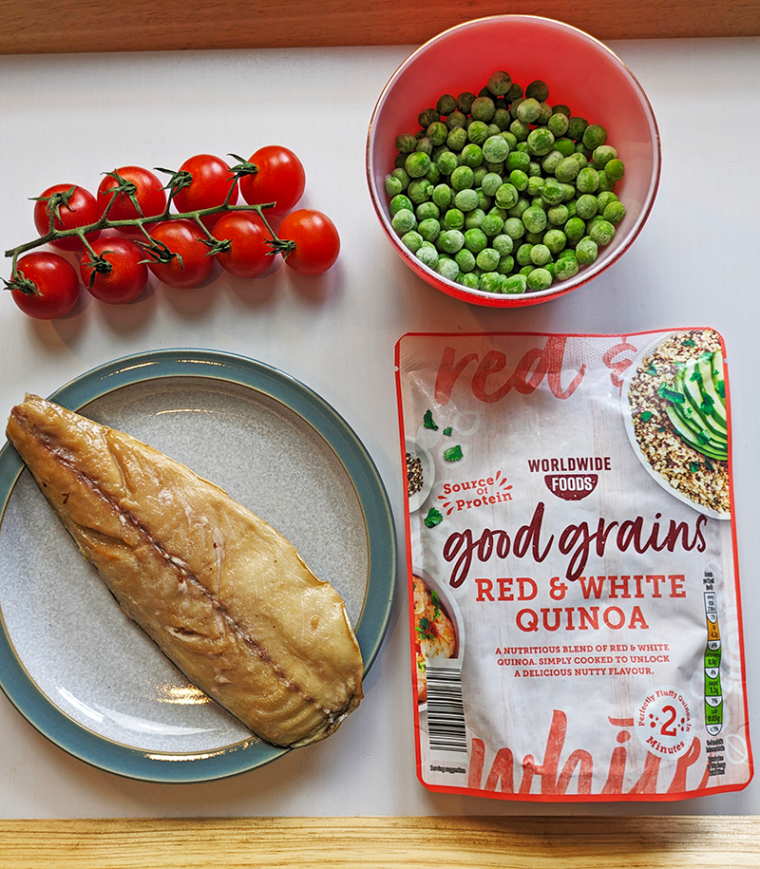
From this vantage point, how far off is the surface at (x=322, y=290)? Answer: 44.7 centimetres
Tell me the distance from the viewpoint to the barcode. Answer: 42.6 centimetres
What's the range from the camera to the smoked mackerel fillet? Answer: 41.1 centimetres
